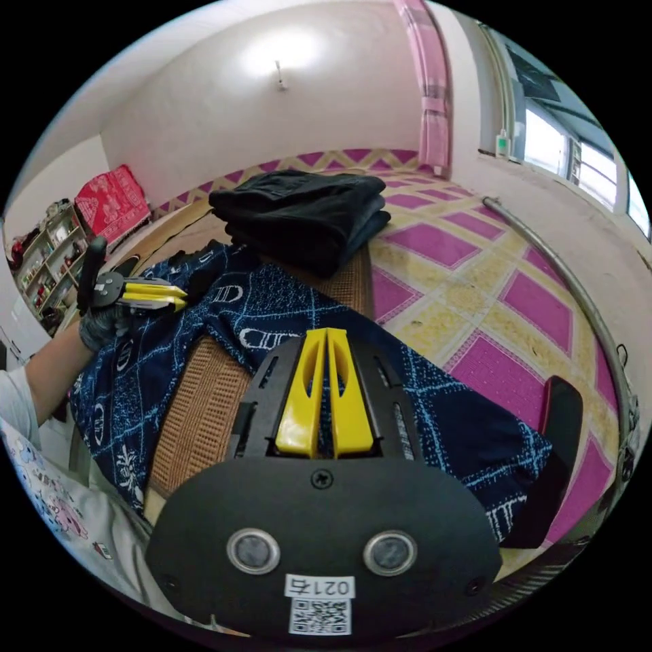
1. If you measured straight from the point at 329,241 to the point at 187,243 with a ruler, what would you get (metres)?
0.650 m.
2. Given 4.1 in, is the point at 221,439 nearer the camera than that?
No.
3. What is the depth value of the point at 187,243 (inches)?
22.4 in.
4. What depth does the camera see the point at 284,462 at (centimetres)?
4.8 cm.
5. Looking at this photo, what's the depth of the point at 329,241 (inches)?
9.8 in.
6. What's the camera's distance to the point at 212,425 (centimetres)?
17.8 cm.
